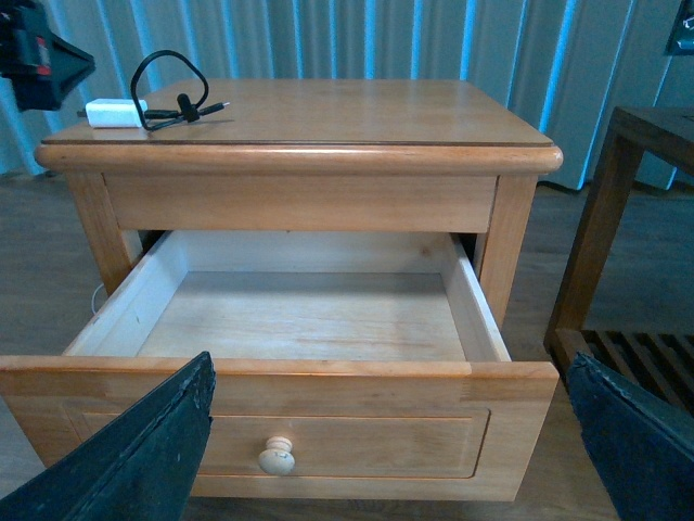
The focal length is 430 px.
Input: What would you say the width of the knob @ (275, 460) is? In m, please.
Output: Around 0.022 metres
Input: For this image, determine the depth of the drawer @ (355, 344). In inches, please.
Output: Around 17.6 inches
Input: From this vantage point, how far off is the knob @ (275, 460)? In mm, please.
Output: Around 289 millimetres
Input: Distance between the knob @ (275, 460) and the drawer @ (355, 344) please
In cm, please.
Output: Around 17.5 centimetres
